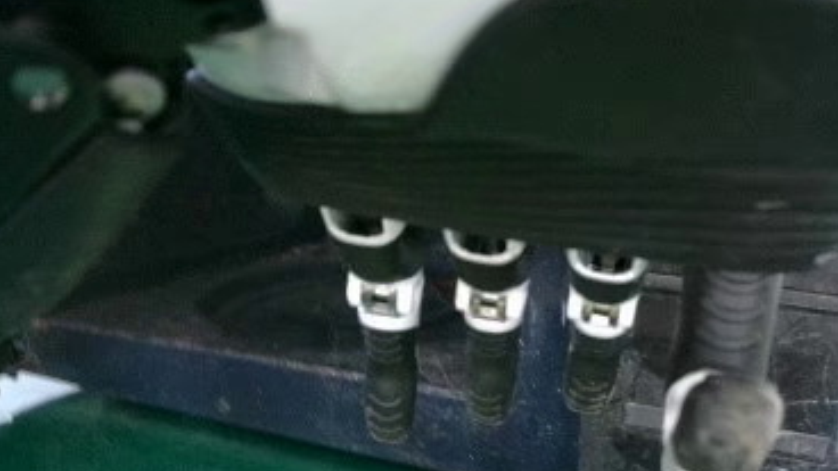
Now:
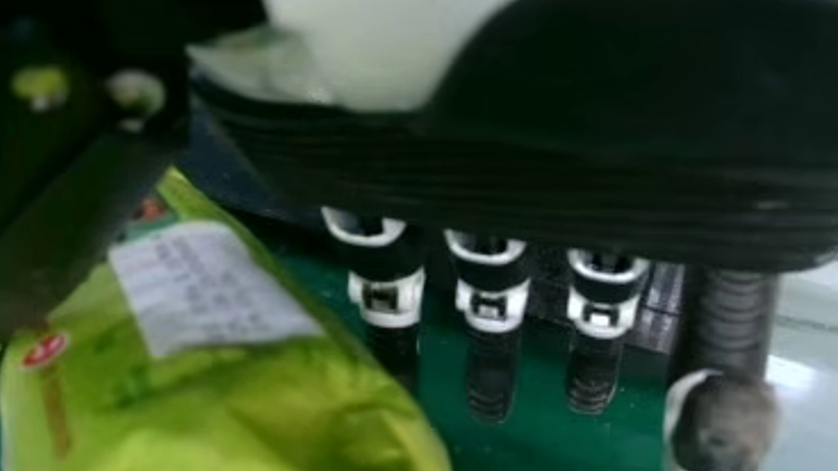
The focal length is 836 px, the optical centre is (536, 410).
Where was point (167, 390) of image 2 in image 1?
out of view
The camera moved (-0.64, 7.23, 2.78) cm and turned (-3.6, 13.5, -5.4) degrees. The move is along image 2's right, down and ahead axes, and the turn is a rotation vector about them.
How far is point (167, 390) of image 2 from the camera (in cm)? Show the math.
Same point in image 1: out of view, so can't triangulate
Depth by eye: about 7.6 cm
